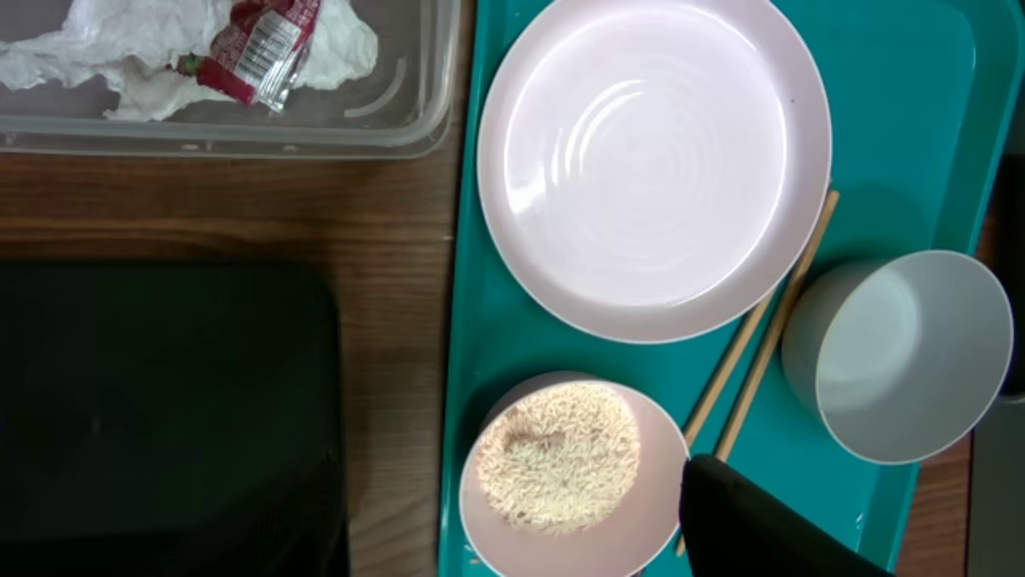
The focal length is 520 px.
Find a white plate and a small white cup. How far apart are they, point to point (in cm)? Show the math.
White plate: at (657, 145), depth ≈ 27.5 cm
Small white cup: at (899, 337), depth ≈ 32.3 cm
Gap across the image ≈ 19.7 cm
Depth gap = 32.3 - 27.5 = 4.8 cm
Distance = sqrt(gap across the image^2 + depth gap^2) = sqrt(19.7^2 + 4.8^2) = 20.3 cm
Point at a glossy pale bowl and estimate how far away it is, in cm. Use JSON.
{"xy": [602, 552], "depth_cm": 29.1}
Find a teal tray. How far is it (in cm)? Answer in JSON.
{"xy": [920, 58], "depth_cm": 28.9}
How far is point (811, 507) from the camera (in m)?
0.342
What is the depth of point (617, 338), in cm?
27.8
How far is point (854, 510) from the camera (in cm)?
34.8
